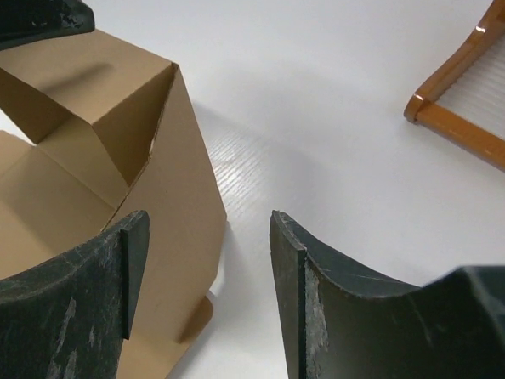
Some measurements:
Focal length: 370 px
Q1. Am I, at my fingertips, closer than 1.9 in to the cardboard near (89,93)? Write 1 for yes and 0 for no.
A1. 0

